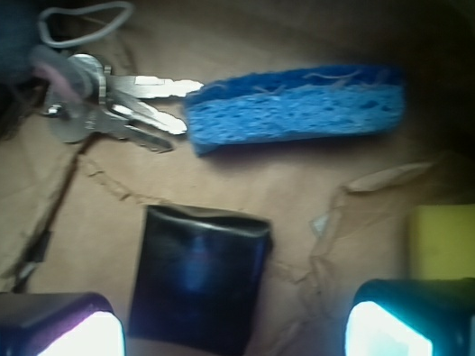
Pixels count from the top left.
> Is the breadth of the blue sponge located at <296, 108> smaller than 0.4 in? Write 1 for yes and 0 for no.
0
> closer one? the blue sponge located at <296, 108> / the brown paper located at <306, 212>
the blue sponge
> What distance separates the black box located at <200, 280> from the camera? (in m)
approx. 0.092 m
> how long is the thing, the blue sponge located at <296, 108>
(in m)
approx. 0.067 m
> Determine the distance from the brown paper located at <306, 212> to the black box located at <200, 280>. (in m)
approx. 0.048 m
